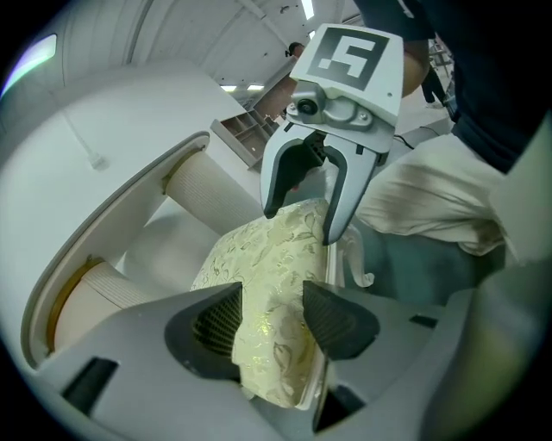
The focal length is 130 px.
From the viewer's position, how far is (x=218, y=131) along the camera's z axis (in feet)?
3.635

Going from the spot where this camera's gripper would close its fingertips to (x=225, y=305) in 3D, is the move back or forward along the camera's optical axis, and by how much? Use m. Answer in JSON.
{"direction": "back", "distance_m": 0.039}

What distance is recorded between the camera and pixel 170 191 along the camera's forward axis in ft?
1.624

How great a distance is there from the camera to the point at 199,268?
79.1 centimetres

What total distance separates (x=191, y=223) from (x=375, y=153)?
1.012 metres

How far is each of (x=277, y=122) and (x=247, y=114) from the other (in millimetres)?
2251

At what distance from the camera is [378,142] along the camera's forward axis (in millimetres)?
80

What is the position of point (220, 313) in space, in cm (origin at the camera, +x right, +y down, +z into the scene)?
(-3.3, 5.7, 6.5)

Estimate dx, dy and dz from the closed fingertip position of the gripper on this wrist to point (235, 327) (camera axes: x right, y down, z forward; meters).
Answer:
(-0.038, 0.030, -0.030)

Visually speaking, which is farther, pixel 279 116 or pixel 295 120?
pixel 279 116

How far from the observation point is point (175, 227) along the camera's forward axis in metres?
0.743

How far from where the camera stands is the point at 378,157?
86mm

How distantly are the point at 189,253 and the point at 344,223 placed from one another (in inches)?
37.45

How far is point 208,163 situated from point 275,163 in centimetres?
54.9

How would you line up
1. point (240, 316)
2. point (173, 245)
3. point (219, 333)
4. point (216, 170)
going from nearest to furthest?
point (219, 333) → point (240, 316) → point (216, 170) → point (173, 245)

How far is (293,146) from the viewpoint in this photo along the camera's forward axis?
0.407 ft

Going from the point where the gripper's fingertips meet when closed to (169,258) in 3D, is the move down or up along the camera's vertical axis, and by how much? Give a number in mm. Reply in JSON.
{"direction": "down", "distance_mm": 194}

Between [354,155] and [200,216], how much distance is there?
2.187ft

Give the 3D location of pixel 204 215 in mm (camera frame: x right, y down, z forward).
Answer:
(-344, -19, 585)

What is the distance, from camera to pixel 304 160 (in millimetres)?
155

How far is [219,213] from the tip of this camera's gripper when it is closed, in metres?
0.560

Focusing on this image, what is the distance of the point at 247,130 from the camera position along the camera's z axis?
132.9 cm

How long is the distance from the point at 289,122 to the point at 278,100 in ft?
20.972

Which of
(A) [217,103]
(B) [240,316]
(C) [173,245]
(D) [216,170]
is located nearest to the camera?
(B) [240,316]

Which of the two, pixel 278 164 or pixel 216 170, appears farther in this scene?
pixel 216 170

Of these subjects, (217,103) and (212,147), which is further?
(217,103)

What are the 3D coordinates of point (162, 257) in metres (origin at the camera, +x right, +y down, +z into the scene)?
(-0.699, 0.237, 0.637)
